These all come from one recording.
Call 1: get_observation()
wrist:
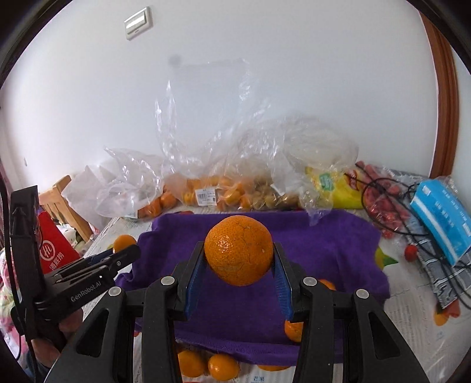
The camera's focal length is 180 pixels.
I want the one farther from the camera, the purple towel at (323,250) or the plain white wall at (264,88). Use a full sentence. Out of the purple towel at (323,250) and the plain white wall at (264,88), the one further from the camera is the plain white wall.
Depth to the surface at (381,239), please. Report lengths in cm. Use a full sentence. The estimated depth of the surface at (381,239) from the camera is 22.5 cm.
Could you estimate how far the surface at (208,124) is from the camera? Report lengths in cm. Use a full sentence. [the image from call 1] By my estimate, the surface at (208,124) is 27.4 cm from the camera.
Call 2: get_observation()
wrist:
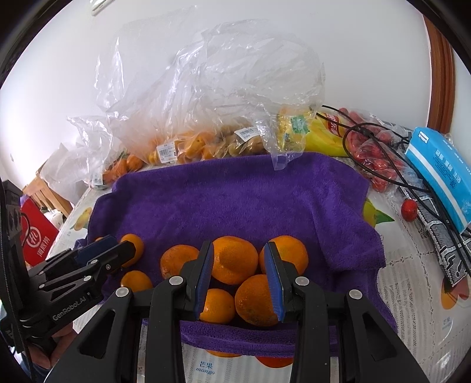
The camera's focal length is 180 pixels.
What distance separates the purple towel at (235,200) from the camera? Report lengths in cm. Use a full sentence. Looking through the camera, the purple towel at (235,200) is about 22.9 cm away.
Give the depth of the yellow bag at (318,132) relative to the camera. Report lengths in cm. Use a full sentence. The image puts the yellow bag at (318,132) at a depth of 24.8 cm.
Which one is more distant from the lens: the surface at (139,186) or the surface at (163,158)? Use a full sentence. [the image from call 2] Ranking the surface at (139,186) and the surface at (163,158) by depth, the farther comes out as the surface at (163,158).
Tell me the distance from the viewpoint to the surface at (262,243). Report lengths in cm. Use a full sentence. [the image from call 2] The camera sees the surface at (262,243) at a depth of 17.9 cm.
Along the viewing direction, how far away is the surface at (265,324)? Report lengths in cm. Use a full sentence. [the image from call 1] The camera sees the surface at (265,324) at a depth of 17.4 cm.
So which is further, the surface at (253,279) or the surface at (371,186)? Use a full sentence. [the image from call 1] Between the surface at (371,186) and the surface at (253,279), the one that lies farther from the camera is the surface at (371,186).
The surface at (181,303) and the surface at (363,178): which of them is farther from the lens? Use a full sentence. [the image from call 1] Between the surface at (181,303) and the surface at (363,178), the more distant from the lens is the surface at (363,178).
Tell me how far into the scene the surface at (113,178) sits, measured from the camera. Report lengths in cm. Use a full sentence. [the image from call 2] Measured from the camera, the surface at (113,178) is 32.8 cm away.
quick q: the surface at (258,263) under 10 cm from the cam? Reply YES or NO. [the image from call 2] NO
